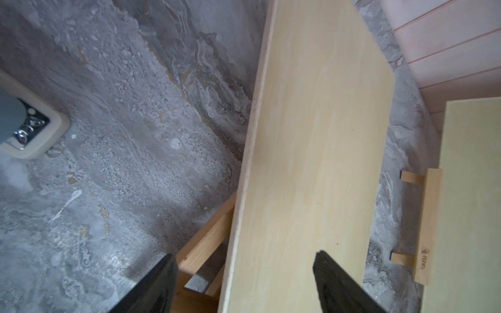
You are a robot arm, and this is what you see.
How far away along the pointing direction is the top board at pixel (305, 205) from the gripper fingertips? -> 7.4cm
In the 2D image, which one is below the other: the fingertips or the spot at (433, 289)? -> the spot at (433, 289)
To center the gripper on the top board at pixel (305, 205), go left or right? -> right
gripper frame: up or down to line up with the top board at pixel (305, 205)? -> down
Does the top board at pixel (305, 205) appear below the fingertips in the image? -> no
